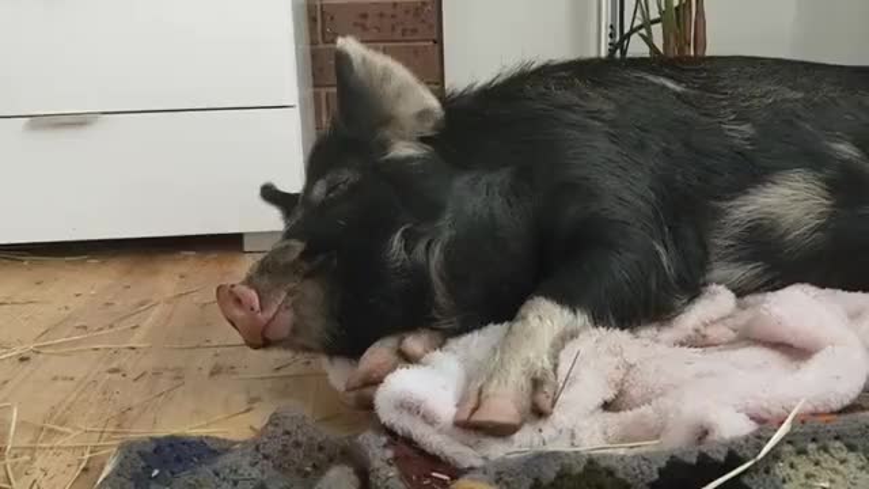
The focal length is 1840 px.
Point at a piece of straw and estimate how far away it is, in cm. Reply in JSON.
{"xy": [581, 448], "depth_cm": 173.2}
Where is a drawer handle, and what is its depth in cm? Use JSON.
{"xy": [61, 120], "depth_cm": 291.0}
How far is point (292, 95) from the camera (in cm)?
292.6
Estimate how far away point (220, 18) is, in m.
2.88
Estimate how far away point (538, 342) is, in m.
1.84
